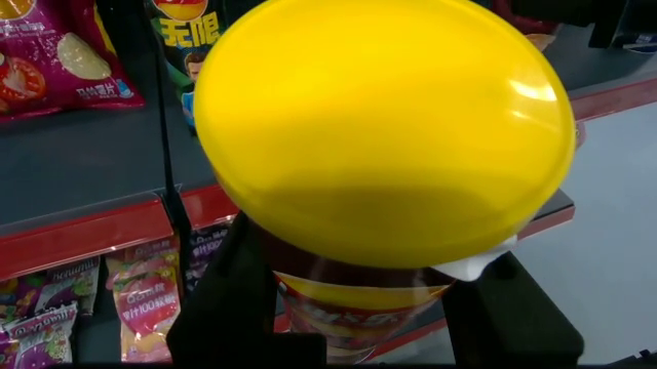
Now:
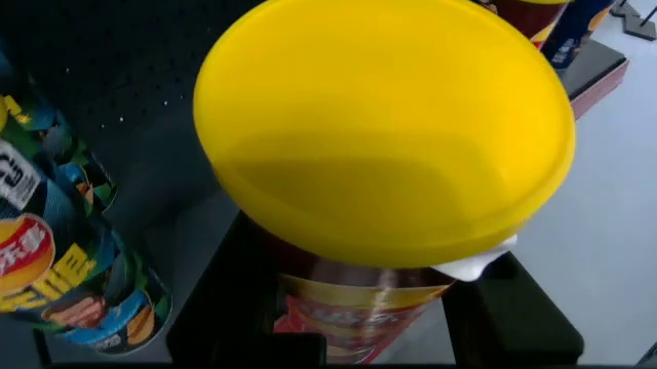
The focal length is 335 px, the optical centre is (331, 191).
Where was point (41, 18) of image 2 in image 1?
out of view
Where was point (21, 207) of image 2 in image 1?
out of view
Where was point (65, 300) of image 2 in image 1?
[200, 51]
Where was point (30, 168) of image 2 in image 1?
out of view
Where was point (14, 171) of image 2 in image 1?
out of view
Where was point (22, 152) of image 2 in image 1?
out of view
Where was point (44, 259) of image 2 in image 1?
[201, 7]
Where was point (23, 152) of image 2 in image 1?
out of view
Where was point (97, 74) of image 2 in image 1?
out of view
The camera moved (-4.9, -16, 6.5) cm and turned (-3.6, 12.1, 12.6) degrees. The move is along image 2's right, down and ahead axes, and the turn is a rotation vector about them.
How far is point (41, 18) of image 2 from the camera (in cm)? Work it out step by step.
In image 1: out of view, so can't triangulate
Estimated depth ≈ 30.2 cm
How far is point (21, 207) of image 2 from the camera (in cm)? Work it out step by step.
In image 1: out of view, so can't triangulate
Estimated depth ≈ 13.8 cm
